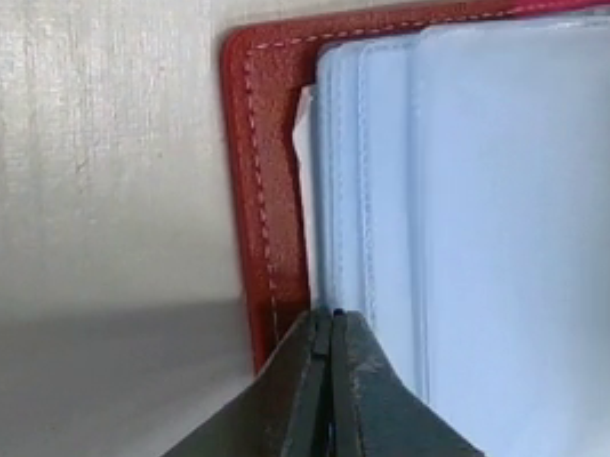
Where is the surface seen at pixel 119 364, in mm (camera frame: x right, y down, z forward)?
(-26, 19, 129)

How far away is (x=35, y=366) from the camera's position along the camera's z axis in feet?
0.398

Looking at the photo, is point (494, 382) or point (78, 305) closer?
point (78, 305)

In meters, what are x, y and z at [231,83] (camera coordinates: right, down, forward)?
(-0.011, -0.021, 0.131)

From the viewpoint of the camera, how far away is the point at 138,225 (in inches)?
4.98

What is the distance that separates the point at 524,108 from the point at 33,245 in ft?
0.302

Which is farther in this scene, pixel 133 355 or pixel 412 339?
pixel 412 339

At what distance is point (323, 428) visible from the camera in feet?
0.329

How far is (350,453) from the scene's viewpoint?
88 millimetres

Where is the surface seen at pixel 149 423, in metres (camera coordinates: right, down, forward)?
(-0.023, 0.029, 0.134)

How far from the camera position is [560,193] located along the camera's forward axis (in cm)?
17.2

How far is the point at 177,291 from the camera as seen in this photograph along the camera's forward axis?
132 mm

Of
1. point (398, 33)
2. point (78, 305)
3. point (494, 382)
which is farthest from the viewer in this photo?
point (494, 382)

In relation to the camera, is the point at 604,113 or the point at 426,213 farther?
the point at 604,113

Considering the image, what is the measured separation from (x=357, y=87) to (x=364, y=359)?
0.046m

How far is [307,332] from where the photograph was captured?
0.430ft

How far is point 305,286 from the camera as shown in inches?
5.70

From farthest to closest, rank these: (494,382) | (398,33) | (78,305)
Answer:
(494,382) > (398,33) > (78,305)

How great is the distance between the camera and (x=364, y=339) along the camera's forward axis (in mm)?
128

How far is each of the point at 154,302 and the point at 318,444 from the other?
0.044 m

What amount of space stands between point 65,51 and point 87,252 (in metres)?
0.027

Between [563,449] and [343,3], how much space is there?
0.342 ft
